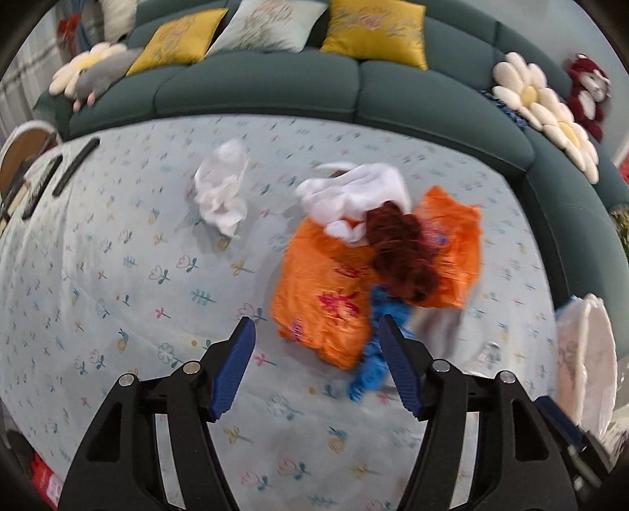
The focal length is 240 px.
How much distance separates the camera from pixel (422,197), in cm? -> 26.3 cm
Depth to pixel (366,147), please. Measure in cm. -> 30.3 cm
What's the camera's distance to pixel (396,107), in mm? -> 574 mm
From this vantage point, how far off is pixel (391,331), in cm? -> 10.2 cm
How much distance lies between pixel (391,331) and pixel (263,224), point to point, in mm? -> 163 mm
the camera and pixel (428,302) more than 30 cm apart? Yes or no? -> no
